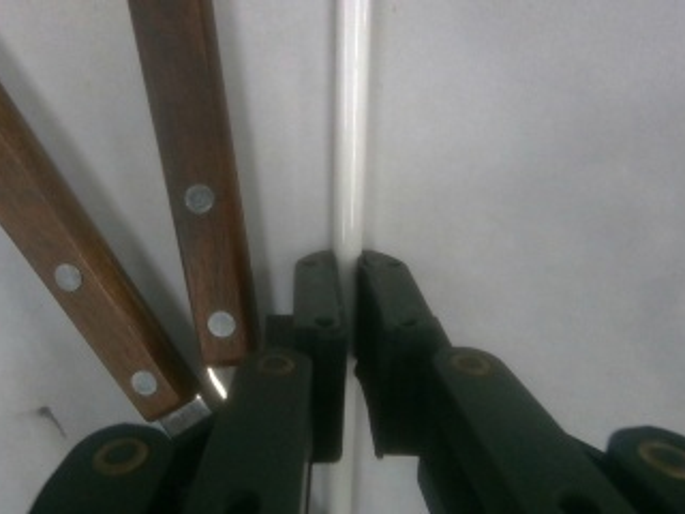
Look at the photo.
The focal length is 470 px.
Work out how far the surface at x=647, y=232 is from the surface at x=41, y=416. Use m. Format: JSON
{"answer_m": 0.152}
The surface at x=531, y=262 — depth (m)? Format: JSON
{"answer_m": 0.111}
how about the surface at x=41, y=416, is it farther than 0.2 m from the camera
Format: JSON
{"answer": false}
